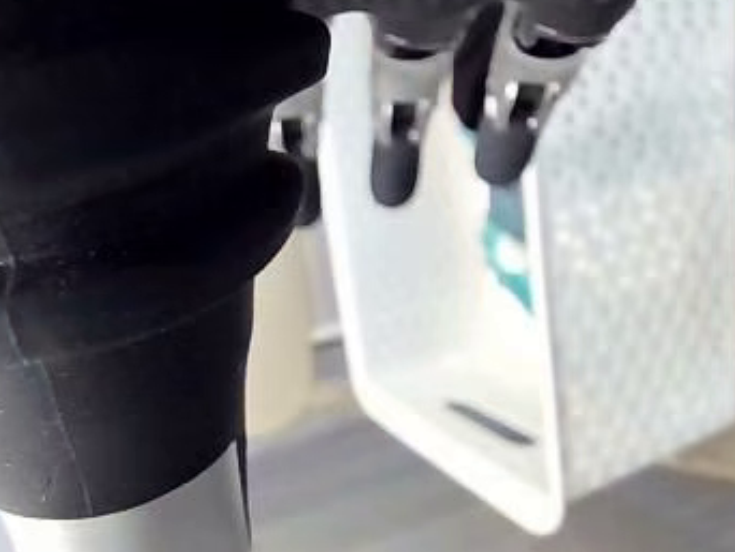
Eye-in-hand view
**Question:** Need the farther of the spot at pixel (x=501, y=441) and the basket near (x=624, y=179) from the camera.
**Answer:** Looks like the spot at pixel (x=501, y=441).

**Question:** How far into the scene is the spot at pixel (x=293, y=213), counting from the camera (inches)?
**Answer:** 2.7in or so.

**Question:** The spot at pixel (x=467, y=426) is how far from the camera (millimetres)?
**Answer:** It's about 503mm away.

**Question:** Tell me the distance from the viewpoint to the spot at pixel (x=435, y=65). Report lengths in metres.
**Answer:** That's 0.144m.

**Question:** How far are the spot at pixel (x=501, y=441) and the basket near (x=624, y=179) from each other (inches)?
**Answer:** It comes to 8.7in.

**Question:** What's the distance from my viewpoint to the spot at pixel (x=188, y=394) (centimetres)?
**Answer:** About 6.3cm from the camera.

